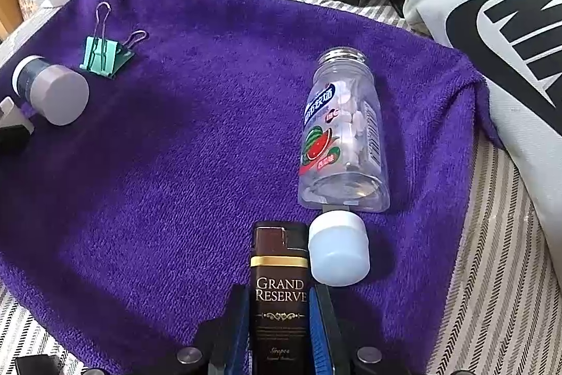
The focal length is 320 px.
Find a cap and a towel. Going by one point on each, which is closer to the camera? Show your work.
Cap: pixel (337, 248), depth ≈ 11.3 cm
Towel: pixel (169, 184), depth ≈ 14.9 cm
Comparison: 11.3 < 14.9
Answer: cap
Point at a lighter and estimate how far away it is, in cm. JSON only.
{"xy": [279, 318], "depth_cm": 11.2}
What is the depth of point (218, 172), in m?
0.150
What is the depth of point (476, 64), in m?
0.136
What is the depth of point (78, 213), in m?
0.144
